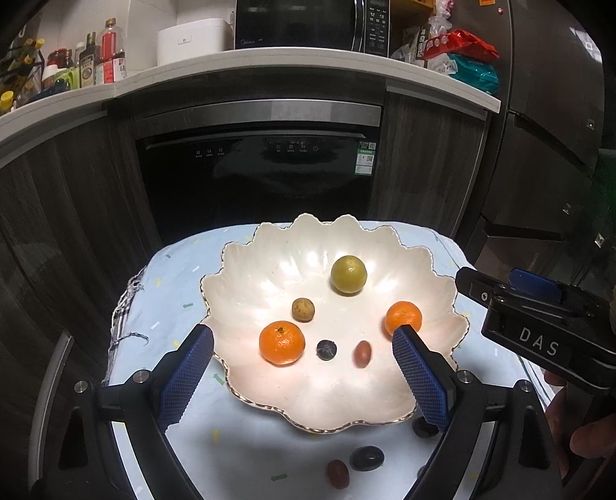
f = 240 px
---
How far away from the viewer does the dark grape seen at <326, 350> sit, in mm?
231 mm.

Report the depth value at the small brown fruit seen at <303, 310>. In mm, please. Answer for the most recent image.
263 mm.

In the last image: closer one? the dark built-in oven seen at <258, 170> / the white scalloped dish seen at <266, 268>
The white scalloped dish.

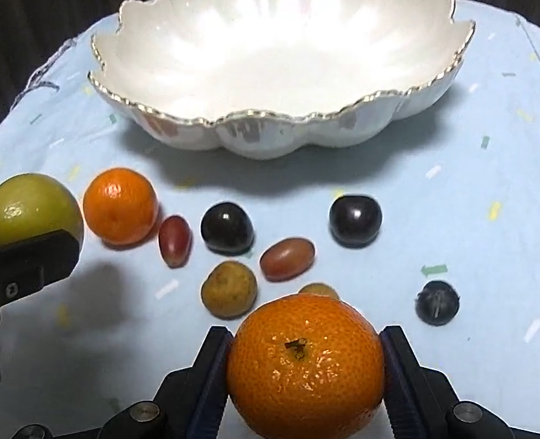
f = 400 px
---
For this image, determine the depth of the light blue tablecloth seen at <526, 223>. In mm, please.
201 mm.

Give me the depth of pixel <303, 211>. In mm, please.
228 mm.

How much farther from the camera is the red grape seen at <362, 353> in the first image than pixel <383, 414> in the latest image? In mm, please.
72 mm.

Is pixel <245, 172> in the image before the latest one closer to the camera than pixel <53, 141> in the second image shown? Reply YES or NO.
NO.

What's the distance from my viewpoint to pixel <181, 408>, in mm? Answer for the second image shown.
76 mm.

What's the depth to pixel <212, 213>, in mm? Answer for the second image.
208 mm.

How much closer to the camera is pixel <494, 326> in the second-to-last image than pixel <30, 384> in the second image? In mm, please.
94 mm.

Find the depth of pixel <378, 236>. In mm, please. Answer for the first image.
333 mm.

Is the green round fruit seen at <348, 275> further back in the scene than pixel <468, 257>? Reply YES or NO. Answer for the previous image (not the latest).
NO.

